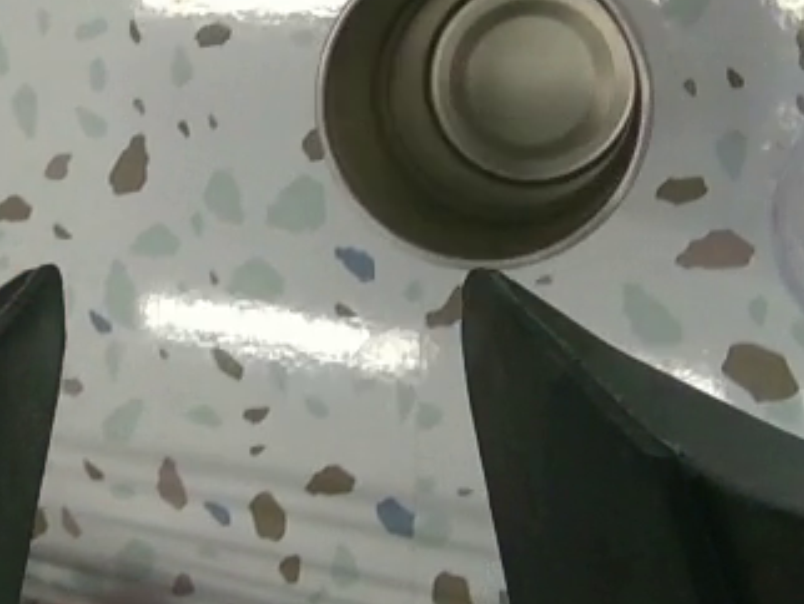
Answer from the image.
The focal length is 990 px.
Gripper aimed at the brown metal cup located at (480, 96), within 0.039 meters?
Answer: no
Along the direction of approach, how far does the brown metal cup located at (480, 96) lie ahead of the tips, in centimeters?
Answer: 11.4 centimeters
